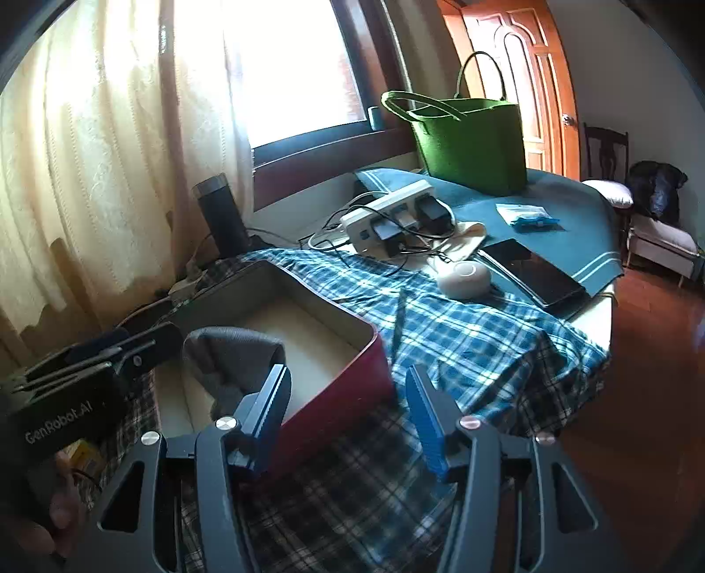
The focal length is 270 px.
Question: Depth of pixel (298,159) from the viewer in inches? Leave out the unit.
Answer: 28.1

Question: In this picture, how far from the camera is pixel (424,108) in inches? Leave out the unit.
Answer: 22.9

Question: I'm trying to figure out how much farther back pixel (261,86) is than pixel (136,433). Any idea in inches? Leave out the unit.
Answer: 17.6

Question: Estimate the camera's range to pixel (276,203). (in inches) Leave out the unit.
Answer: 28.0

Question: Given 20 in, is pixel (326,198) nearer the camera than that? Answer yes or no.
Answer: no

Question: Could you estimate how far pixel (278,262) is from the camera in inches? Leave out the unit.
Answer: 17.0

